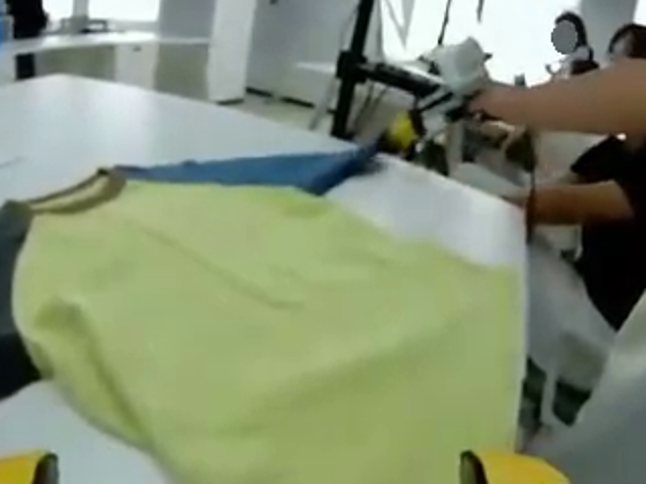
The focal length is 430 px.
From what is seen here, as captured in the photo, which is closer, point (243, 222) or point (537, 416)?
point (243, 222)

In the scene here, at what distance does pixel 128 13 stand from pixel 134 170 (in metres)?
5.541

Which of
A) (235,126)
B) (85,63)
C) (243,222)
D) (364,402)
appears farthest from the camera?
(85,63)

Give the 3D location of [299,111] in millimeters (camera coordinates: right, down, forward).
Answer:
(-231, -1467, 4686)

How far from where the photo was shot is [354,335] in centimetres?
27.1

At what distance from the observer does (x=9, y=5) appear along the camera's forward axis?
9.723ft

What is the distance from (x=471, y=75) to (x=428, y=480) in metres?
0.497

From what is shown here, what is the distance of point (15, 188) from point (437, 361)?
41.8cm

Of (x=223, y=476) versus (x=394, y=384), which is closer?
(x=223, y=476)

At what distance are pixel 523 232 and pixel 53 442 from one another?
22.35 inches

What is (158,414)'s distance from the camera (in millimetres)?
180

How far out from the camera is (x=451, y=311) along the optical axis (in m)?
0.324

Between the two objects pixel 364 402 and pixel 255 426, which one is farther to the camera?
pixel 364 402

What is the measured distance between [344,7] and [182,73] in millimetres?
1957

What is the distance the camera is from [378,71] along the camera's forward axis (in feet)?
2.591

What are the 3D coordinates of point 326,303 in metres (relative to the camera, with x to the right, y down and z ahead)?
(0.002, 0.042, 0.295)

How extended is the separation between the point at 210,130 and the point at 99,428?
0.540m

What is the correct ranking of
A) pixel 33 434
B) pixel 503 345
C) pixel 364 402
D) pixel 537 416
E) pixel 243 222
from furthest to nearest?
pixel 537 416 > pixel 243 222 > pixel 503 345 > pixel 364 402 > pixel 33 434

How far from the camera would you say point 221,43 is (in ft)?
12.993

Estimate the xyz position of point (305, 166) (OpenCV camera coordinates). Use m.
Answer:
(-0.020, -0.095, 0.531)

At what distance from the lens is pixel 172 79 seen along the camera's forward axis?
400.8 cm

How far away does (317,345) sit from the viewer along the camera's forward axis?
10.03 inches

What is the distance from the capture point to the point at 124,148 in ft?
1.630
